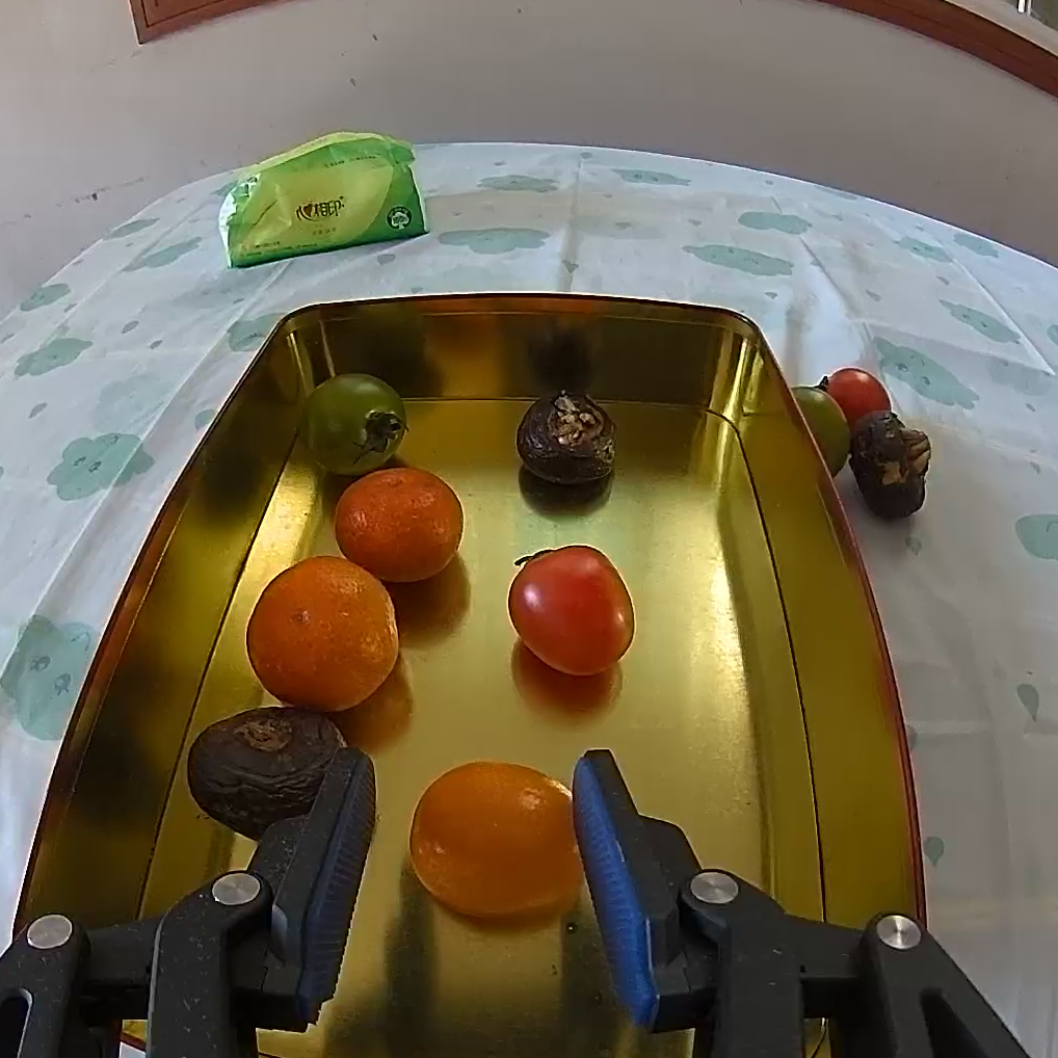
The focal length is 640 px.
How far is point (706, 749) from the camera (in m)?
0.160
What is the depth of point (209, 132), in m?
0.707
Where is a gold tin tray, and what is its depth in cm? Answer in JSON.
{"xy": [749, 720], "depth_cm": 16.4}
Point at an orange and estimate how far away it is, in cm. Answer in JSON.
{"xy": [322, 644], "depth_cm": 15.3}
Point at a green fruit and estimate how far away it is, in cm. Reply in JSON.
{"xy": [351, 420], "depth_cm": 20.5}
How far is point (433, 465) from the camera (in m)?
0.229
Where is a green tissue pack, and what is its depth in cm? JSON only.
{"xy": [340, 190], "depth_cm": 34.0}
